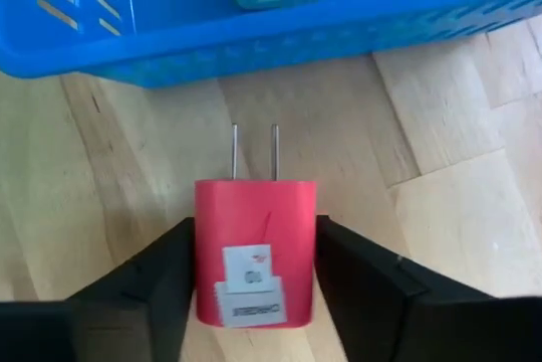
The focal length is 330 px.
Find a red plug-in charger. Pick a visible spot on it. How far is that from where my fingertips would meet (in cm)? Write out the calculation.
Where the fingertips would meet: pixel (262, 233), depth ≈ 10.9 cm
Red plug-in charger: pixel (255, 214), depth ≈ 8.7 cm
Ahead = object depth − fingertip depth = 8.7 − 10.9 = -2.2 cm
Right of the fingertips ≈ -0.4 cm
Down from the fingertips ≈ -0.9 cm
Total distance = √(ahead² + right² + down²) = √((-2.2)² + (-0.4)² + (-0.9)²) = 2.4 cm
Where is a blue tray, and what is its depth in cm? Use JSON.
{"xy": [148, 43], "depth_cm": 6.2}
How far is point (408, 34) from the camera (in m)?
0.094
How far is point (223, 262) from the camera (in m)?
0.088
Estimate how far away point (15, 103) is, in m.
0.122
